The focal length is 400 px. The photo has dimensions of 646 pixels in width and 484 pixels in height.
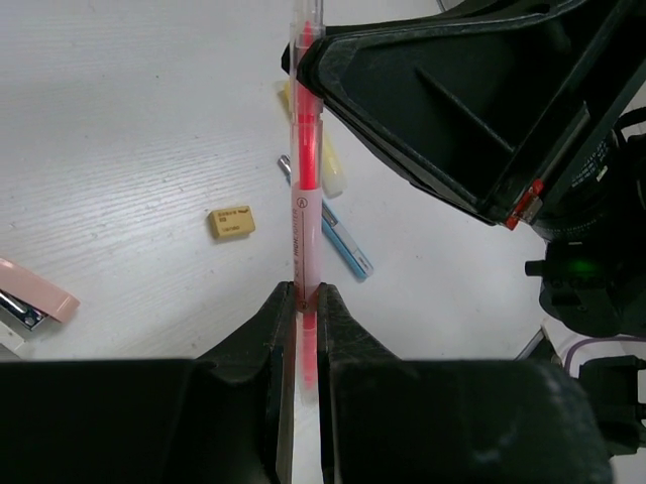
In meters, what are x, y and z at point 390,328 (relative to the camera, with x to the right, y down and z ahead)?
(0.065, 0.082, 0.401)

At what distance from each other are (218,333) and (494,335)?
0.353 meters

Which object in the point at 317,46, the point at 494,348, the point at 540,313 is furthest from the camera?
the point at 540,313

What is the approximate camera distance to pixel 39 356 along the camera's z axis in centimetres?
23.9

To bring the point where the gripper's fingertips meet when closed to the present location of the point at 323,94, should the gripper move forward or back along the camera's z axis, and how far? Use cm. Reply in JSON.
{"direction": "back", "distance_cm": 3.7}

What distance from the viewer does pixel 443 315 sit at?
0.451 meters

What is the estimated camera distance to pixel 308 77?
10.8 cm

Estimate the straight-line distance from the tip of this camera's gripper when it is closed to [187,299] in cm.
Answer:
17.8

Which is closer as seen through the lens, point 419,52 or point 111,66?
point 419,52

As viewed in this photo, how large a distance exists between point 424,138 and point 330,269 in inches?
9.94

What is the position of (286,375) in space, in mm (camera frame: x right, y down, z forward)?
(-9, 29, 90)

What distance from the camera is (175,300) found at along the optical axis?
0.954ft

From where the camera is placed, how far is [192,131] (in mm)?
329

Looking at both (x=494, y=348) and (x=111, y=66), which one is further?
(x=494, y=348)

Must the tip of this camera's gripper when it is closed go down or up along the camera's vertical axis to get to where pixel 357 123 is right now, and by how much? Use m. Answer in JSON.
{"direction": "up", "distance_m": 0.055}

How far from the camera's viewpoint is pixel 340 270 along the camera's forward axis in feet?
1.257

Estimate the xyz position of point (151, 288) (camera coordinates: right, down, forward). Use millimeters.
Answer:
(-126, 30, 284)

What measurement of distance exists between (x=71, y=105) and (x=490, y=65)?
0.284m

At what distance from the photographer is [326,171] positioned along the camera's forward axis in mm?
392

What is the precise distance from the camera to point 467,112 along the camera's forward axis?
131 millimetres

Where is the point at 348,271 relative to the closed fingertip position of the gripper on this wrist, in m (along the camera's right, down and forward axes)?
(0.028, 0.007, 0.239)

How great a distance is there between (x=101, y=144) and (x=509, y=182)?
0.909ft

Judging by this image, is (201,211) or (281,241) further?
(281,241)

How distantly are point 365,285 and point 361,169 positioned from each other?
0.128 meters

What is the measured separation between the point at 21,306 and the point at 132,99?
173 mm

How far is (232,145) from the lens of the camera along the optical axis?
1.140 feet

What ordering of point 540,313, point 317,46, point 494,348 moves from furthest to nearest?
point 540,313 > point 494,348 > point 317,46
